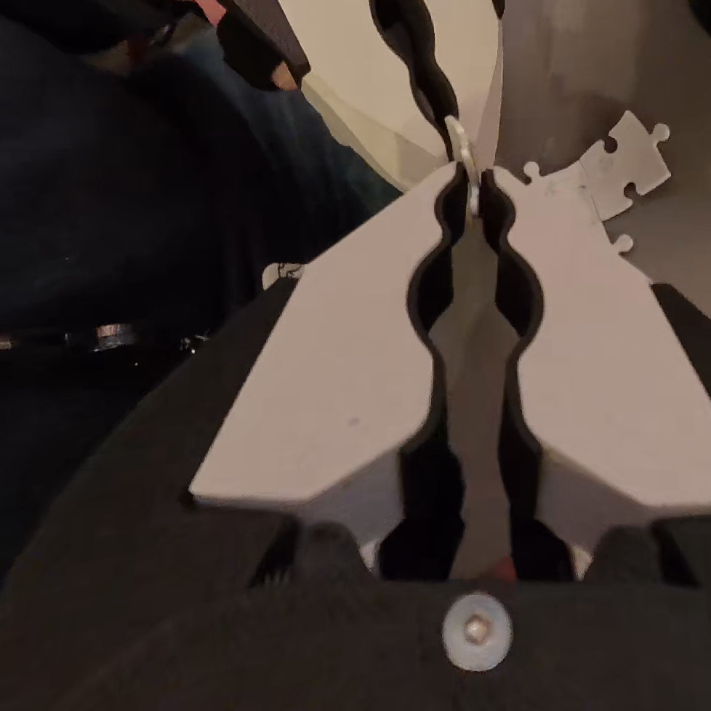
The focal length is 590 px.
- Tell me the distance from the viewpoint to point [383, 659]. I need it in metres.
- Approximately 0.055 m.
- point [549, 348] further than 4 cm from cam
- Yes.
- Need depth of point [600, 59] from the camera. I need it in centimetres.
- Point [600, 59] sits about 19.0 cm away.
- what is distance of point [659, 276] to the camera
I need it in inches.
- 6.7 in or so.
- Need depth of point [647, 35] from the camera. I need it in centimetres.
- The depth is 17.8 cm.
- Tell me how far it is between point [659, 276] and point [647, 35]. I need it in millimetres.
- My estimate is 91 mm.
